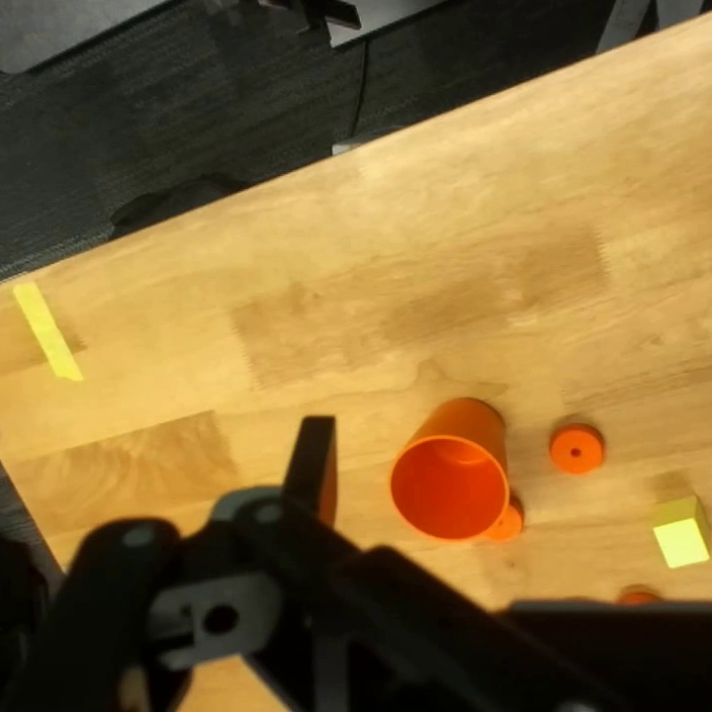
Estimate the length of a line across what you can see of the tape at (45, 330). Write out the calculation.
True size ≈ 8.6 cm
Edges: (22, 284), (72, 381)
Size in the image = √((72 − 22)² + (381 − 284)²) = 109 px
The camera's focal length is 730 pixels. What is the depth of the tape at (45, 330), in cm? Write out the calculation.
Depth = focal length × true size ÷ size in the image = 730 × 8.6 ÷ 109 = 57.6 cm
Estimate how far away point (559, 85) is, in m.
0.434
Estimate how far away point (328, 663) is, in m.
0.097
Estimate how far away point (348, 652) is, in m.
0.096
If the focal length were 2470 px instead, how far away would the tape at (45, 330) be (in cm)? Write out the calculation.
Depth = focal length × true size ÷ size in the image = 2470 × 8.6 ÷ 109 = 194.9 cm
